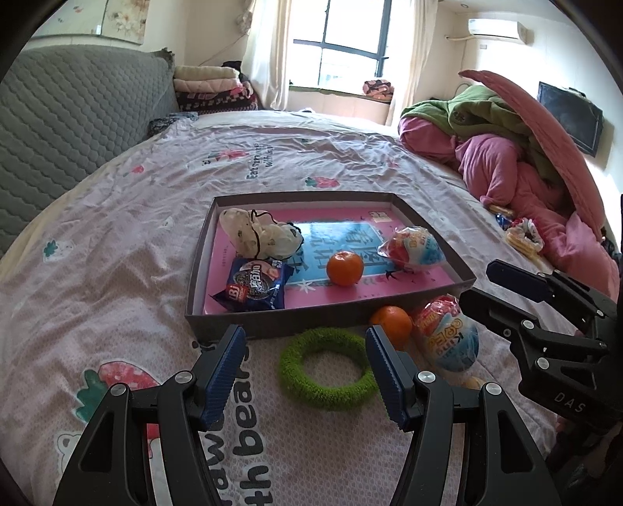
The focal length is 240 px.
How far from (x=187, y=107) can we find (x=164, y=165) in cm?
140.0

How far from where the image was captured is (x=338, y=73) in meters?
2.573

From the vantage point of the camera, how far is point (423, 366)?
0.181 m

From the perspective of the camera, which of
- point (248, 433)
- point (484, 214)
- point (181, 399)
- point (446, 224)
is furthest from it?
point (484, 214)

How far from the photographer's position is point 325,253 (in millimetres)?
290

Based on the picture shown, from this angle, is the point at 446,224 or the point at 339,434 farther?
the point at 446,224

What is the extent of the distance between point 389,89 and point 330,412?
129.15 inches

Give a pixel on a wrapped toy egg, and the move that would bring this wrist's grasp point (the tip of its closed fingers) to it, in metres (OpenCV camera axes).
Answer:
(413,248), offset (0.116, -0.055, 0.115)

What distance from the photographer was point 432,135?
77.5 cm

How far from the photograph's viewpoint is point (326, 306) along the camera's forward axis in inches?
7.45

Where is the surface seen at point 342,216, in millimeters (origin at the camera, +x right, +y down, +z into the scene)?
(55, -79, 366)

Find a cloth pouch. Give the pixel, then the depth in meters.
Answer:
[257,232], 0.227 meters

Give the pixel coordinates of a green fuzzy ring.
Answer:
[325, 368]

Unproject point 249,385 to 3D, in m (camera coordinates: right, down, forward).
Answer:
(-0.044, 0.090, 0.162)

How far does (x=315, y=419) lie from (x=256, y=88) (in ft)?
8.735

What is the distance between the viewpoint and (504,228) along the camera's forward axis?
17.49 inches

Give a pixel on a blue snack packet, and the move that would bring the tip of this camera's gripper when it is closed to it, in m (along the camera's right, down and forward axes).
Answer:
(255, 286), offset (-0.045, -0.018, 0.073)

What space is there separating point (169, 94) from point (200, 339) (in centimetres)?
176.1

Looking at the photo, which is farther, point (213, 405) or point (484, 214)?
point (484, 214)

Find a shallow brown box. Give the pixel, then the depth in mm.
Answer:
[273,323], 189 mm

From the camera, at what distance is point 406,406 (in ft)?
0.211

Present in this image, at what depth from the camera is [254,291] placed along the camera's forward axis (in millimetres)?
201
